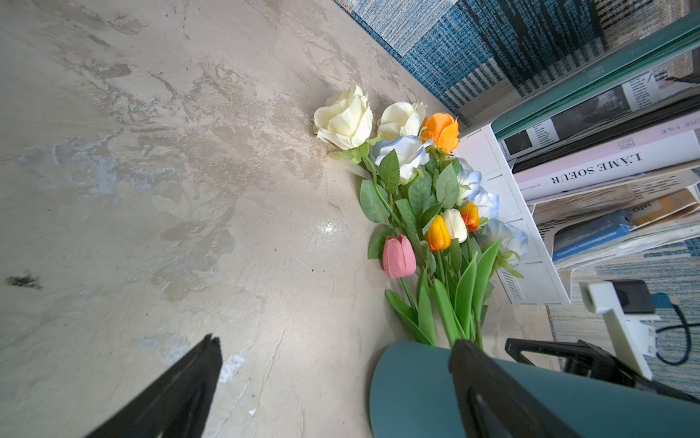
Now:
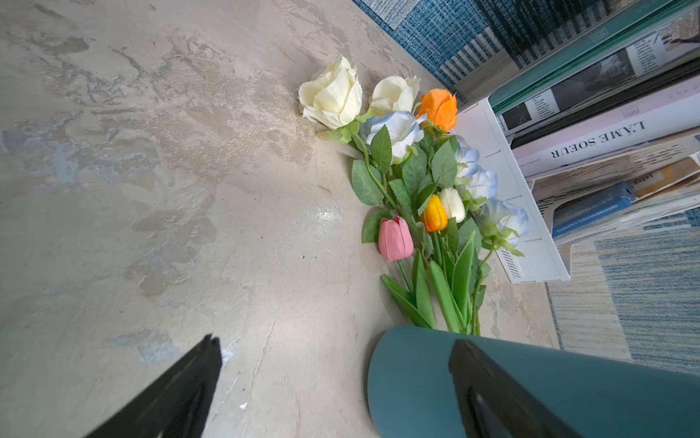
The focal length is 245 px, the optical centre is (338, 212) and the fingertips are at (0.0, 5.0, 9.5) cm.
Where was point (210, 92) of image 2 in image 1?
[234, 113]
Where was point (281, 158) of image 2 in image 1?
[295, 176]
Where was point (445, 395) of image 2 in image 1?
[445, 402]
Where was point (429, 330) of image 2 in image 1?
[430, 347]
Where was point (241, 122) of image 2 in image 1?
[260, 141]
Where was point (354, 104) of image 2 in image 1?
[366, 128]
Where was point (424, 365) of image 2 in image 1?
[426, 380]
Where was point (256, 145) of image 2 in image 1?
[273, 163]
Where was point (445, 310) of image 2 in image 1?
[448, 328]
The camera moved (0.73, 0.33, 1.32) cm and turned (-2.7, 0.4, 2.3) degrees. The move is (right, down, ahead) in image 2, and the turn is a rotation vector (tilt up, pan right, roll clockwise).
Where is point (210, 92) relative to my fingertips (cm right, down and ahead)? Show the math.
Same point in image 1: (234, 113)
Lens distortion: small
Corrected for the turn = (234, 113) rotated by (2.7, -0.4, -2.3) degrees = (226, 103)
Shift in x = 226 - 210 = 16 px
Pixels from centre = 226 - 338 = -112 px
Depth = (focal length · move right - pixels from centre · move ahead) / shift = (245 · 0.73 - (-112) · 1.32) / 16 = (178.85 - (-147.84)) / 16 = 326.69 / 16 = 20.4 cm
Right of the camera ≈ -10.7 cm
Down from the camera ≈ -9.4 cm
From the fingertips = (right, down, depth) - fingertips = (-10.7, -9.4, 20.4) - (0.0, 5.0, 9.5) = (-10.7, -14.4, 10.9) cm
Between the fingers? no
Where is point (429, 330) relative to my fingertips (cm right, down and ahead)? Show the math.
Same point in image 1: (430, 347)
Lens distortion: small
Corrected for the turn = (430, 347) rotated by (2.7, -0.4, -2.3) degrees = (431, 328)
Shift in x = 431 - 429 = 2 px, too small to triangulate
Depth by eye ≈ 22.8 cm
Right of the camera ≈ 8.5 cm
Down from the camera ≈ 10.3 cm
From the fingertips = (right, down, depth) - fingertips = (8.5, 10.3, 22.8) - (0.0, 5.0, 9.5) = (8.5, 5.3, 13.3) cm
Between the fingers? no
